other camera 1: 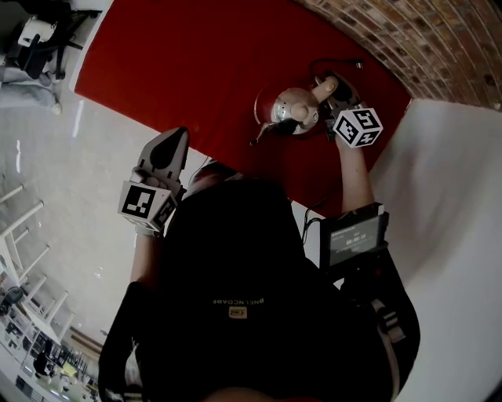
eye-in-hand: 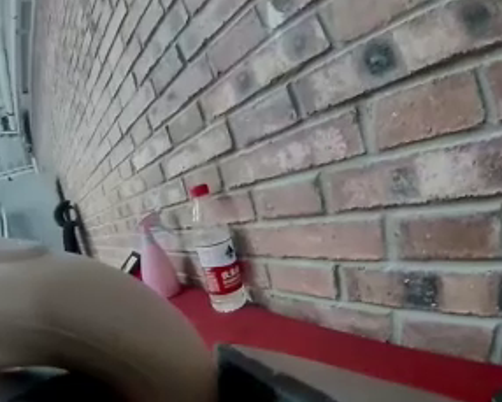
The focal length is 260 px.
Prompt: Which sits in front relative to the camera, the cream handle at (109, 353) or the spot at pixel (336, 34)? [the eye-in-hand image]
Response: cream handle at (109, 353)

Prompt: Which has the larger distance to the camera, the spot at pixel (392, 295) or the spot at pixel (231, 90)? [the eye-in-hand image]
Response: spot at pixel (231, 90)

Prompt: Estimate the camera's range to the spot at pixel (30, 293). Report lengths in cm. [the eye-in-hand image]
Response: 4.9

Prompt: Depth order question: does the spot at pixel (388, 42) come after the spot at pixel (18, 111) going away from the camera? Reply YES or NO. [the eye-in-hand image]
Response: NO

